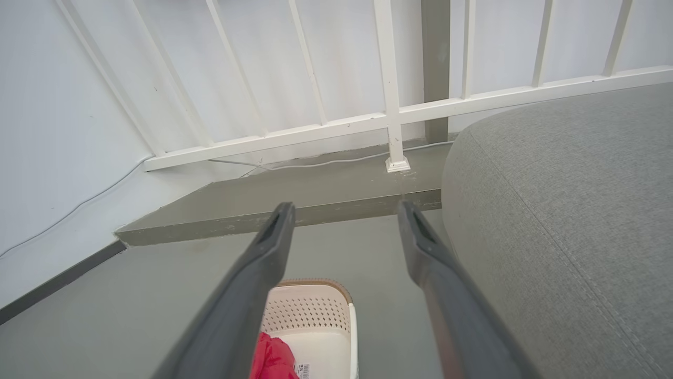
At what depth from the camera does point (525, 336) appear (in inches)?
9.61

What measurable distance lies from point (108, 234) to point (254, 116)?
679 mm

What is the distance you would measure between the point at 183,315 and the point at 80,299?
1.392 feet

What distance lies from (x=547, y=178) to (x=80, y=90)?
1096 millimetres

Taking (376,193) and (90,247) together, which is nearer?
(376,193)

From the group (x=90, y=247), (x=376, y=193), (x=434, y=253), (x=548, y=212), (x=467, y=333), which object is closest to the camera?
(x=467, y=333)

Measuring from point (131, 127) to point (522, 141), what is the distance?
3.397ft

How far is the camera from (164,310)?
66.3 centimetres

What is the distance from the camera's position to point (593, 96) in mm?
373

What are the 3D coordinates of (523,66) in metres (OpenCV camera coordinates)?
(0.519, -0.340, 0.693)

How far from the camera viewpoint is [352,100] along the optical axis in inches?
36.26

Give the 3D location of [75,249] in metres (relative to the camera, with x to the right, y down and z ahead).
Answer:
(-0.875, 0.203, 0.837)

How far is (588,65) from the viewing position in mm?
647

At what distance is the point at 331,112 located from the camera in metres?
0.948

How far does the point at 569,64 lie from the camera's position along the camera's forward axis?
0.651 meters

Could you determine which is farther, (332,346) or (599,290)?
(332,346)

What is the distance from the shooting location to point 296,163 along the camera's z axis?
1.007 metres
